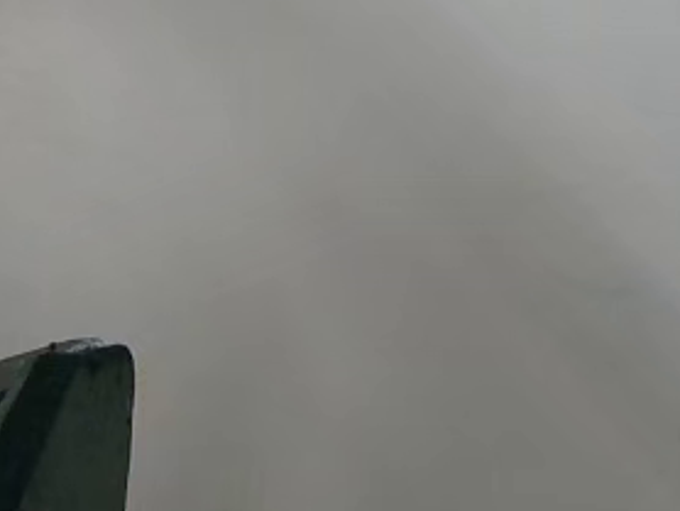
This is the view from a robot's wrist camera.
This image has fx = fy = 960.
From the camera's viewpoint, the closer of the spot at (94, 106) and the spot at (370, 480) is the spot at (370, 480).
Of the spot at (45, 74) and the spot at (20, 309), the one nearer the lens is the spot at (20, 309).
The actual distance between the spot at (67, 30) and the spot at (94, 106) is close to 36 millimetres.
The camera depth at the spot at (67, 30) is 258 millimetres.
Going straight from the spot at (370, 480) to the spot at (45, 74) covers 143 millimetres.
The camera depth at the spot at (84, 25) is 259 millimetres.
Measured from the camera, the spot at (532, 147) is 229 millimetres away.
